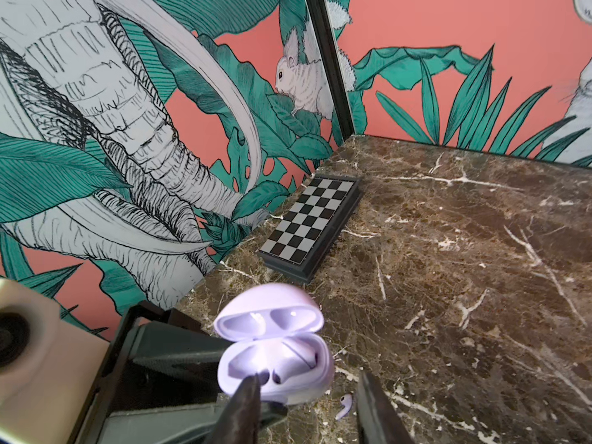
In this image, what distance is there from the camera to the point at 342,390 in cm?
37.9

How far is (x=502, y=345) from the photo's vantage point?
1.129 feet

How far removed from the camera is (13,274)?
46.8 centimetres

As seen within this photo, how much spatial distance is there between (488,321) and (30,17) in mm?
740

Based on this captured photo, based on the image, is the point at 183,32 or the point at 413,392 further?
the point at 183,32

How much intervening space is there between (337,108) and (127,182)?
1.907 feet

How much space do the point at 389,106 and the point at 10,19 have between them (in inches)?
27.85

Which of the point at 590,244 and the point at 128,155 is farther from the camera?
the point at 128,155

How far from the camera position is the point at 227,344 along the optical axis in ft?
0.47

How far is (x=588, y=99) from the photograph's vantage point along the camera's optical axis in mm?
445

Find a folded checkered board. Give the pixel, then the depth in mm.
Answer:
[309, 222], 581 mm

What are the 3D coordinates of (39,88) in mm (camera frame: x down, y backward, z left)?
(-183, -427, 378)

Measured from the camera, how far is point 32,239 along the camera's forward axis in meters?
0.47

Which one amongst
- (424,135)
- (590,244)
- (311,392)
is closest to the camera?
(311,392)

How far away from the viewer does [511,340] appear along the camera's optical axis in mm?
344

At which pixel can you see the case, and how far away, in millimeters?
(277, 350), 114 millimeters

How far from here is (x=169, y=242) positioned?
0.62m

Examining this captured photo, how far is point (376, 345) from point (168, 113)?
0.53 meters

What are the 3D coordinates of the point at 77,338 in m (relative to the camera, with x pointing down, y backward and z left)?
(0.056, -0.147, 0.113)
